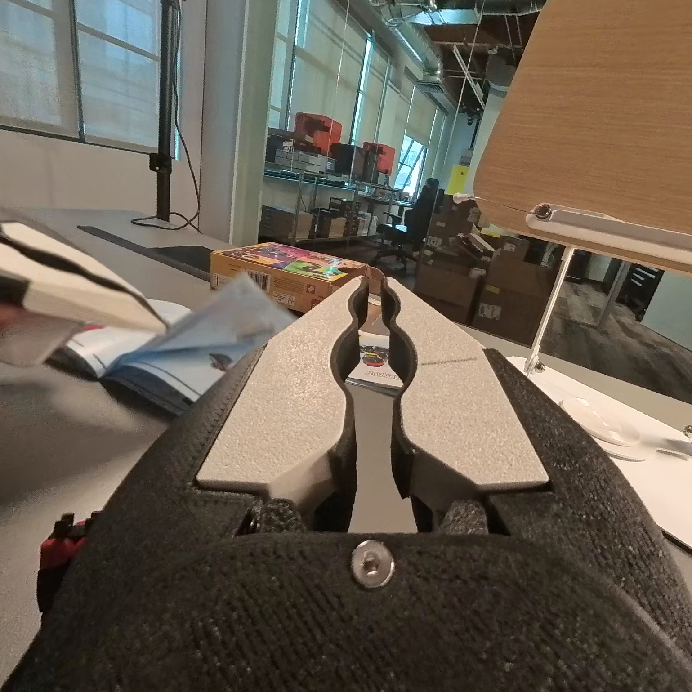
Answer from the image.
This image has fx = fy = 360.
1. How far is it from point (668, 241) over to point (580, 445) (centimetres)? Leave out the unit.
24.3
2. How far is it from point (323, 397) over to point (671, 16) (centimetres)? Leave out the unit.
38.5
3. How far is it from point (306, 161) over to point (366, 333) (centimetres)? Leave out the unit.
348.3
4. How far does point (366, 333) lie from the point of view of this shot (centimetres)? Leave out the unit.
40.0
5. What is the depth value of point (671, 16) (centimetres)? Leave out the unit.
22.8
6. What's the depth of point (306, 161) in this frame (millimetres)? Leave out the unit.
3374
